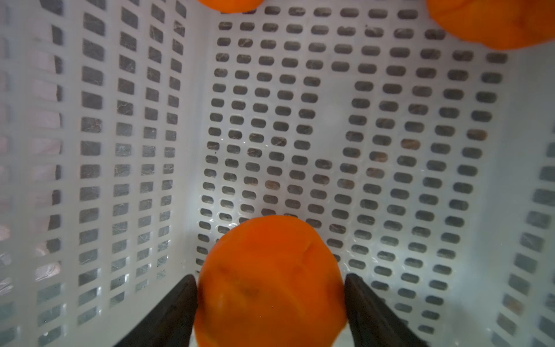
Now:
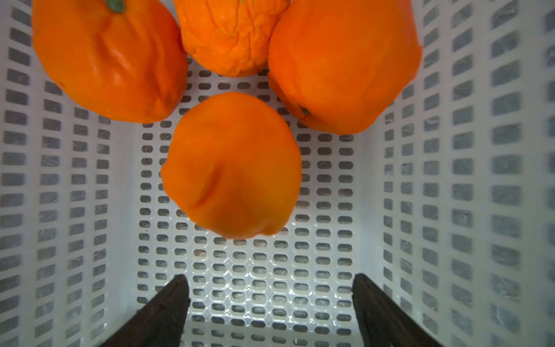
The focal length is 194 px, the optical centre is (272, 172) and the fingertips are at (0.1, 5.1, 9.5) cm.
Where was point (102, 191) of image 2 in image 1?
[176, 81]
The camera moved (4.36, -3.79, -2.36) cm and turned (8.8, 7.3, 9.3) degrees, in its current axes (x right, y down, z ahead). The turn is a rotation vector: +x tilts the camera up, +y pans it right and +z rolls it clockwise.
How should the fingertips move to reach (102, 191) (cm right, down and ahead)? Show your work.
Match in image 1: (176, 81)
Lens distortion: small, but non-square pixels can throw off triangulation
Estimated depth ~ 14.8 cm
Right of the camera ~ -12.9 cm
Down from the camera ~ 1.3 cm
Offset = (right, down, depth) - fingertips = (-12.9, 1.3, 14.8) - (0.1, 5.1, 9.5) = (-13.0, -3.8, 5.3) cm
Between the fingers? no
